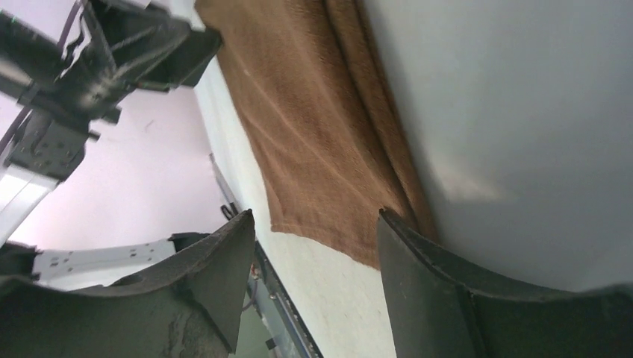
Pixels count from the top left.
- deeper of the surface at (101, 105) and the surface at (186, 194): The surface at (186, 194)
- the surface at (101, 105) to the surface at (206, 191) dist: 573 millimetres
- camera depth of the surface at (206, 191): 916 millimetres
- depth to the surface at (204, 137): 833 millimetres
